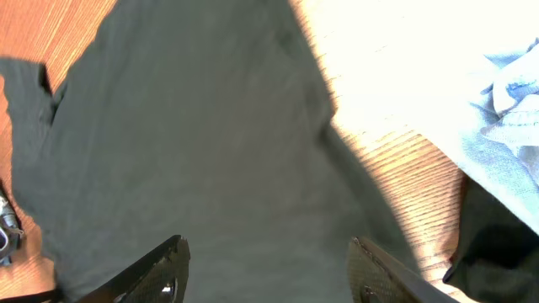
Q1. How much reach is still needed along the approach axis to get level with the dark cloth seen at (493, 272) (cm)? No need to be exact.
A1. About 4 centimetres along the axis.

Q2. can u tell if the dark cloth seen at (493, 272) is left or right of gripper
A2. Right, judging by the image.

